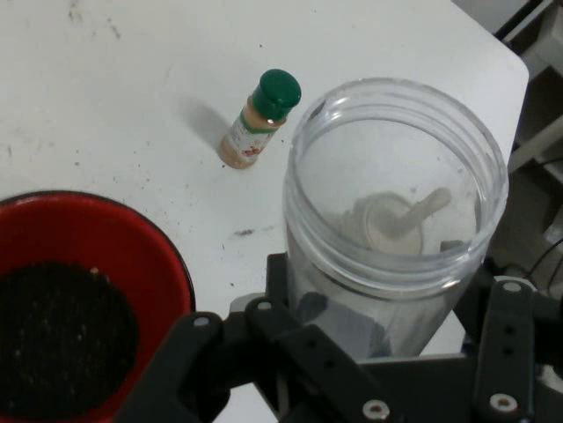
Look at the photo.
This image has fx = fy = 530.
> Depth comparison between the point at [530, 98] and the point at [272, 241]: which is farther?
point at [530, 98]
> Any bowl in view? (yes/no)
yes
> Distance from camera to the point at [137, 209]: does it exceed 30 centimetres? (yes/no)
yes
